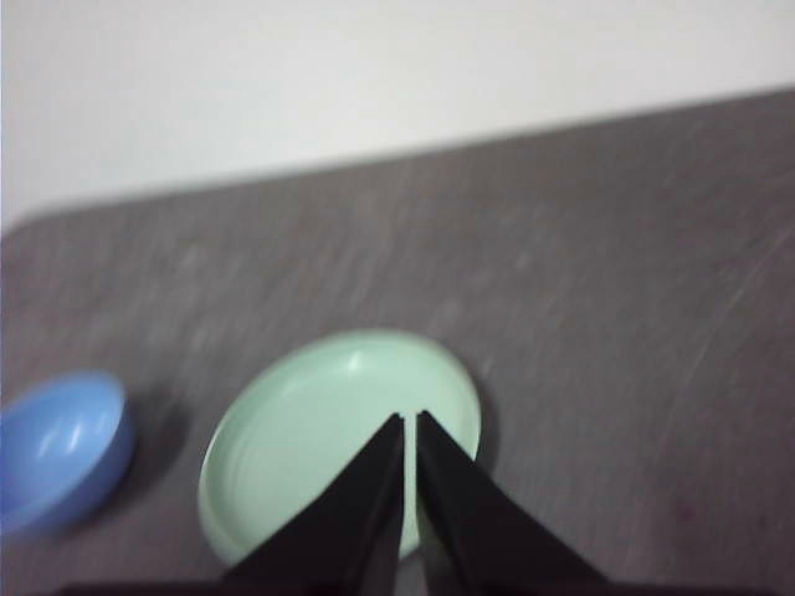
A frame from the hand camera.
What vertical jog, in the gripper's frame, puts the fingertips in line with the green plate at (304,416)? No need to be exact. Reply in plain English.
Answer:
The up/down offset of the green plate at (304,416) from the tool axis, in the gripper's own frame, is 7 inches down.
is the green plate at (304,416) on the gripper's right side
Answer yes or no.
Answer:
No.
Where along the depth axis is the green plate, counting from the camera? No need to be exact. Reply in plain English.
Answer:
From where the picture was taken, the green plate is about 17 inches away.
